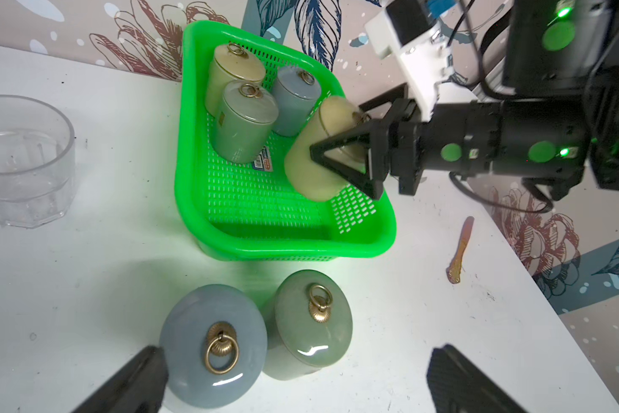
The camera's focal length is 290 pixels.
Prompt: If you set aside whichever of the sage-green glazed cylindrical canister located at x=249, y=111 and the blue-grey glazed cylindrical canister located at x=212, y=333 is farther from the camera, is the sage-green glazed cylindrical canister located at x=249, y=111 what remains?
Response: no

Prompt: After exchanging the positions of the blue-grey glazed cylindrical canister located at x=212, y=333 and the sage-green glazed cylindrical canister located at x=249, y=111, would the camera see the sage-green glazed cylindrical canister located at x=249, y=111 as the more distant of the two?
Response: no

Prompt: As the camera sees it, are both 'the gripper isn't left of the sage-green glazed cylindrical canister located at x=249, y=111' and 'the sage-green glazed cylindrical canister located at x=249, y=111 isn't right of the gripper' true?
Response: yes

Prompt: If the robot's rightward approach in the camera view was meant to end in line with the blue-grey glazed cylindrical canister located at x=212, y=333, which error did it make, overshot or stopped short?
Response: overshot

